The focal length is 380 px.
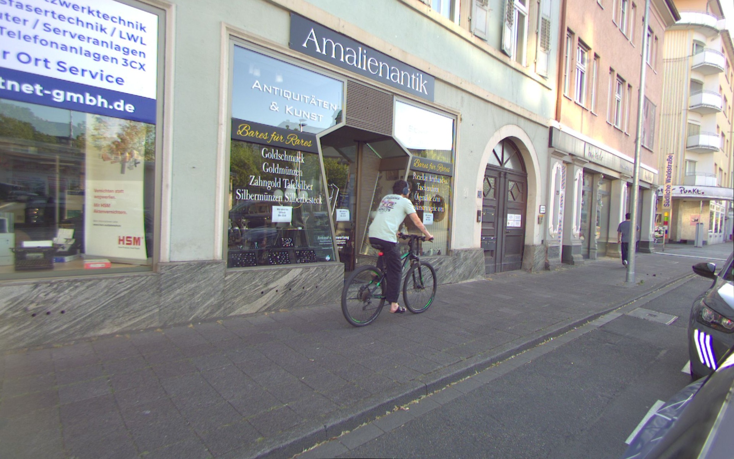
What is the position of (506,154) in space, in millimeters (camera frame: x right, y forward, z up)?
(3625, 9500, 1705)

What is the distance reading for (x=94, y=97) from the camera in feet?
12.2

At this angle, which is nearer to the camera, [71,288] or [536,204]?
[71,288]

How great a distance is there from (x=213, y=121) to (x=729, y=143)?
48.1 metres

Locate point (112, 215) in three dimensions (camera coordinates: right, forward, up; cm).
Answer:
(-277, 422, 11)

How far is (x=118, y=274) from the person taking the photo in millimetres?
3827

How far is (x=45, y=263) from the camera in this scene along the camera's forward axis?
12.0ft

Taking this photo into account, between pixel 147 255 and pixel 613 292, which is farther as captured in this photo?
pixel 613 292

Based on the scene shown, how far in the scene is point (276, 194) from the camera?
19.0 ft

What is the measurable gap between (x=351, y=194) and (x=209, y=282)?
3.25 metres

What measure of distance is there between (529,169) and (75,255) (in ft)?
32.3

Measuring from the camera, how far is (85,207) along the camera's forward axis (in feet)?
12.1

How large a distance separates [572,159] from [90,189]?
39.6ft

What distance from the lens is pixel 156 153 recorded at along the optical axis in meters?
4.07

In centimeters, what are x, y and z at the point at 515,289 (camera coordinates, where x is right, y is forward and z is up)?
(294, 726, -118)

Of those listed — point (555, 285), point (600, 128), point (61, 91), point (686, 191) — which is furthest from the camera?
point (686, 191)

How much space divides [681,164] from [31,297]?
3979cm

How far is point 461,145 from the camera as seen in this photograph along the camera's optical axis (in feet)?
25.2

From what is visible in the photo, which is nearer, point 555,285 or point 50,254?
point 50,254

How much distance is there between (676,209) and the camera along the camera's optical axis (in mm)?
31056

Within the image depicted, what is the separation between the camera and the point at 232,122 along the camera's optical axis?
4611mm

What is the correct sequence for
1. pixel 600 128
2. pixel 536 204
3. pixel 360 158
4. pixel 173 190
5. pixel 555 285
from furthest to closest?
pixel 600 128, pixel 536 204, pixel 555 285, pixel 360 158, pixel 173 190

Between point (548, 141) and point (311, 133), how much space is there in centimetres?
769
